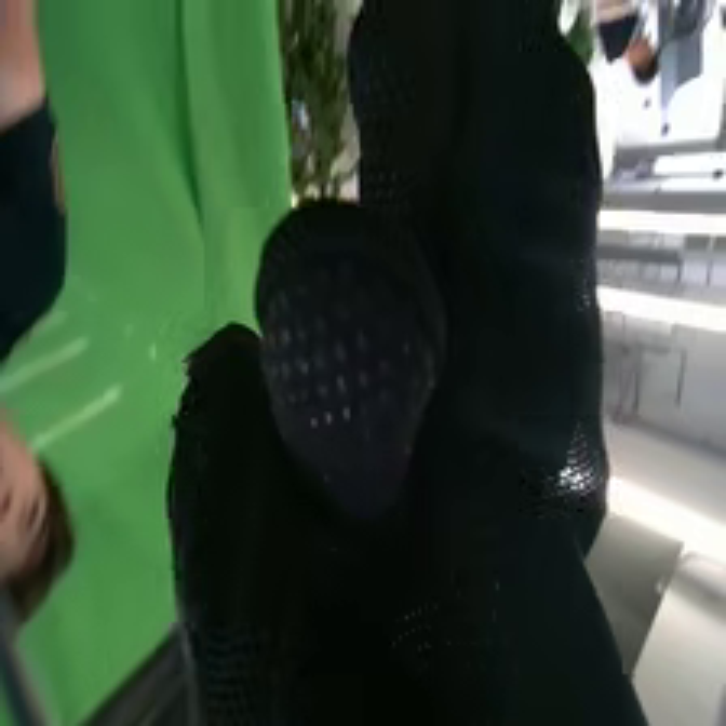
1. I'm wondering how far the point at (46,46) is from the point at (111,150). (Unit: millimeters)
177mm
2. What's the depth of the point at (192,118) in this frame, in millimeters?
1164mm
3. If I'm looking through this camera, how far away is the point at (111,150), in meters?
1.00m
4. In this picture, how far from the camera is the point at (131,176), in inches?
41in
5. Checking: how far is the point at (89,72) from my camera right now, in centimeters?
93cm
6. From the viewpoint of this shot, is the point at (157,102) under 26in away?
No
